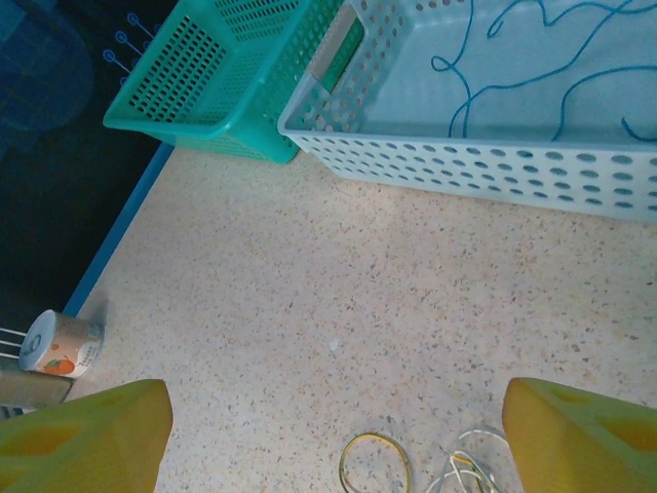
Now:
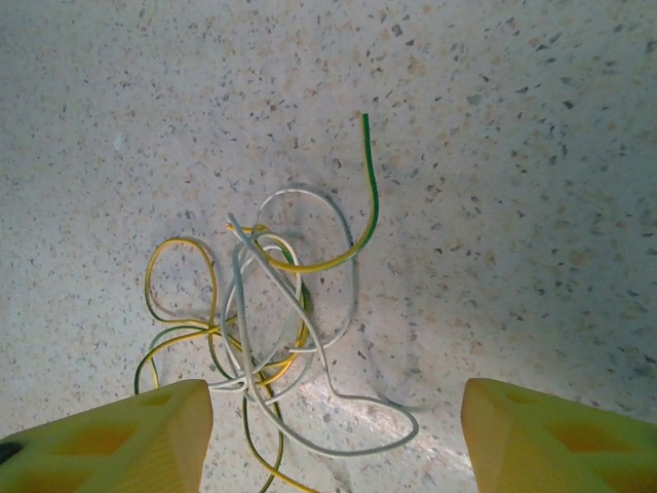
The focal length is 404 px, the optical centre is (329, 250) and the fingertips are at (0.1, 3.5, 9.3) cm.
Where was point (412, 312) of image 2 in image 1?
out of view
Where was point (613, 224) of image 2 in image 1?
out of view
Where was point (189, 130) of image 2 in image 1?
[400, 358]
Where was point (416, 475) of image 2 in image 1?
out of view
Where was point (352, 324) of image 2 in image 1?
out of view
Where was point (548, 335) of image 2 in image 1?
out of view
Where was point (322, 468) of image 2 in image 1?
out of view
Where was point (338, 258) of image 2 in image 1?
out of view
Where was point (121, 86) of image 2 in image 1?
[345, 307]
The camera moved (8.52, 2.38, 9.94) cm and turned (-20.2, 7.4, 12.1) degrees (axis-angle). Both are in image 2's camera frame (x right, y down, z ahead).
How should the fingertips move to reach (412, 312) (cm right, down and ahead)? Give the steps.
Same point in image 1: out of view, so can't triangulate
Depth by eye ≈ 14.0 cm
Right of the camera = (x − centre x) × depth / focal length = (412 − 329) × 14.0 / 404 = 2.9 cm
Down from the camera = (y − centre y) × depth / focal length = (312 − 250) × 14.0 / 404 = 2.1 cm
From the fingertips = (right, down, depth) − fingertips = (2.9, 2.1, 14.0) − (0.1, 3.5, 9.3) = (2.8, -1.4, 4.7) cm
Between the fingers? no
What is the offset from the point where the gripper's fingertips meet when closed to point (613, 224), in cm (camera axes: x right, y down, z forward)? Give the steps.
Same point in image 1: out of view, so can't triangulate
Depth by eye ≈ 11.2 cm
Right of the camera = (x − centre x) × depth / focal length = (613 − 329) × 11.2 / 404 = 7.9 cm
Down from the camera = (y − centre y) × depth / focal length = (224 − 250) × 11.2 / 404 = -0.7 cm
From the fingertips = (right, down, depth) − fingertips = (7.9, -0.7, 11.2) − (0.1, 3.5, 9.3) = (7.8, -4.2, 1.9) cm
Between the fingers? no
